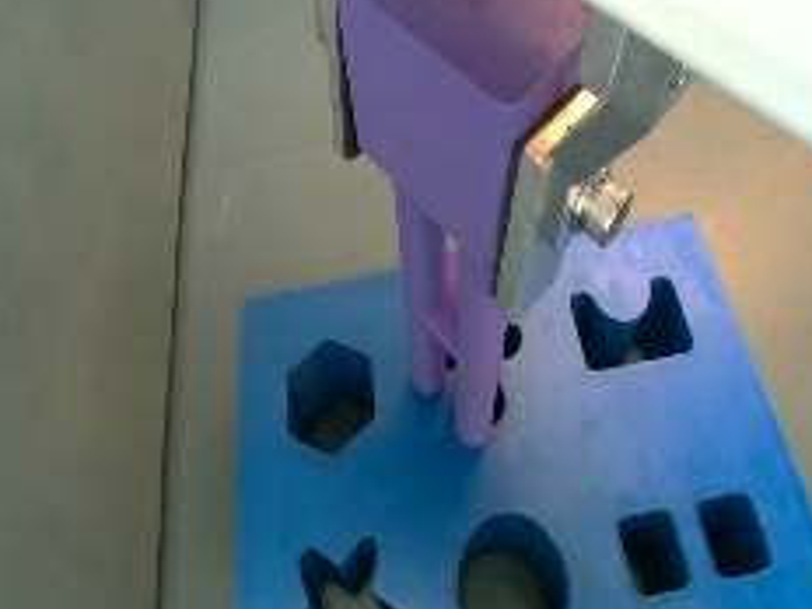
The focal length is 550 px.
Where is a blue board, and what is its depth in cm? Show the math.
Position in the image: (638, 463)
Edge pixels: (239, 486), (799, 486)
Span in pixels = 799 − 239 = 560 px
True span ≈ 22.9 cm
Distance = focal length × true span ÷ span in pixels = 550 × 22.9 ÷ 560 = 22.5 cm
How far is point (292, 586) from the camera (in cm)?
21.4
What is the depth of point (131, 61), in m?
0.365
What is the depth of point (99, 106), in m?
0.333
